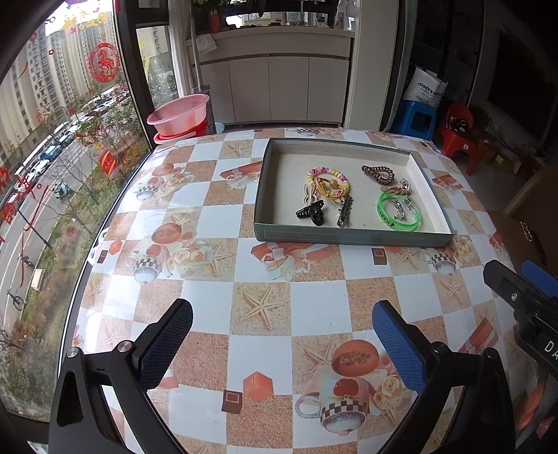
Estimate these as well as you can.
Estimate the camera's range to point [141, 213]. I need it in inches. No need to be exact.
13 in
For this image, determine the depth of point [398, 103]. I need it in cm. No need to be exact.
120 cm
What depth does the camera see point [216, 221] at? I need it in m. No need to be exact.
0.30 m
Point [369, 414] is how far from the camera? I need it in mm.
152 mm
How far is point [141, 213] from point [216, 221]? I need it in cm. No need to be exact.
15 cm
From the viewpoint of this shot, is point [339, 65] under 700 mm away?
no
